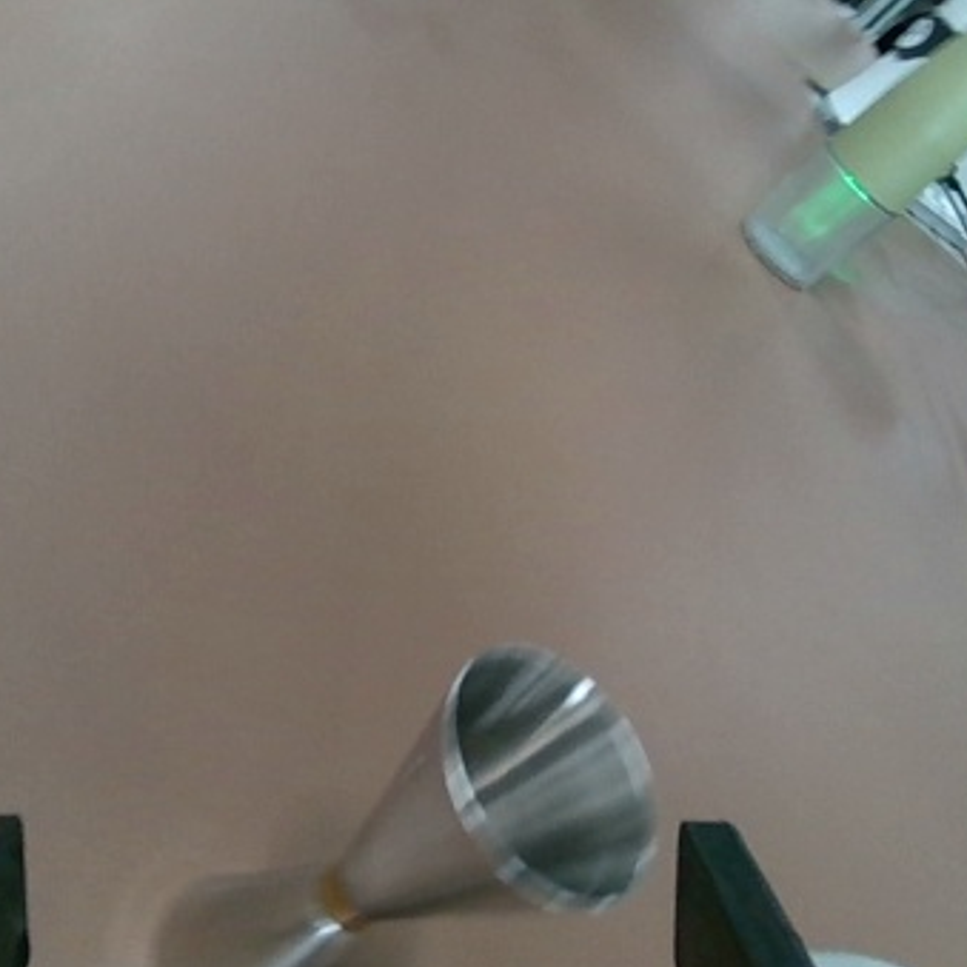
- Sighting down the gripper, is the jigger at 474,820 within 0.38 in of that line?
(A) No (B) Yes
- (A) No
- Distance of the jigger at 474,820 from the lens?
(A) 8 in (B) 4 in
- (A) 8 in
